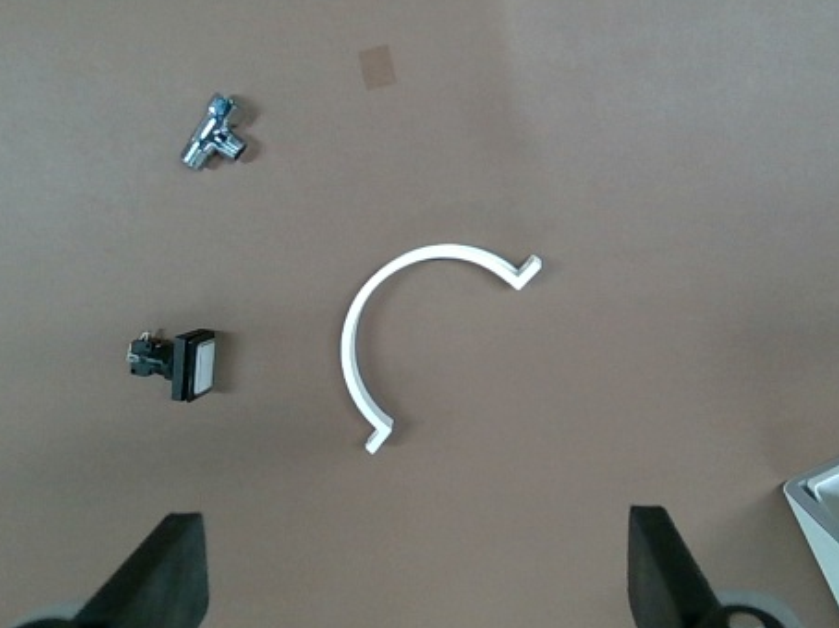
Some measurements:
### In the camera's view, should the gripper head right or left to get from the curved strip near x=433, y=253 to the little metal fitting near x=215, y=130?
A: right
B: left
B: left

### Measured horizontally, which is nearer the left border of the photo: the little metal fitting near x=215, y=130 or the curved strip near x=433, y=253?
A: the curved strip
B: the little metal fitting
B: the little metal fitting

